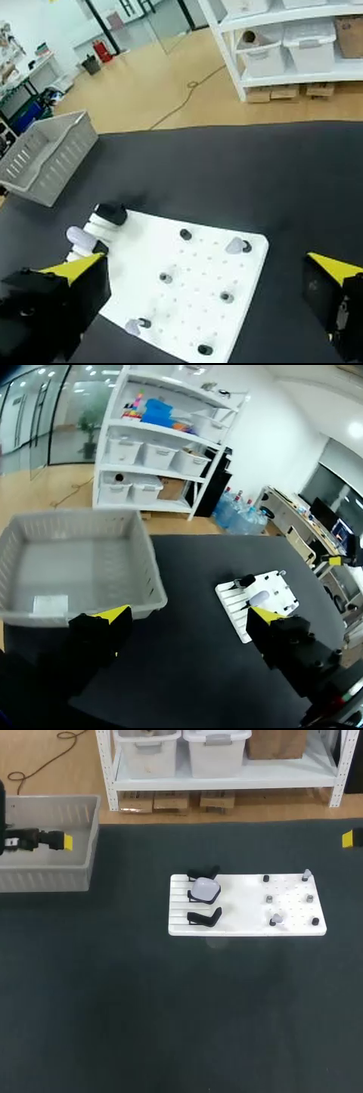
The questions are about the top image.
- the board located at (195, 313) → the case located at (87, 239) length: 7.0 inches
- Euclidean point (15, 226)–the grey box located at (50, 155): 8.9 inches
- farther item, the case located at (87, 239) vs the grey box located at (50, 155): the grey box
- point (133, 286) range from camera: 12.7 inches
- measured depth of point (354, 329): 2.3 inches
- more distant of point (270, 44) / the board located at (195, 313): point (270, 44)
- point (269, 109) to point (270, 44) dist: 16.8 inches
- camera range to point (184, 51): 115.2 inches
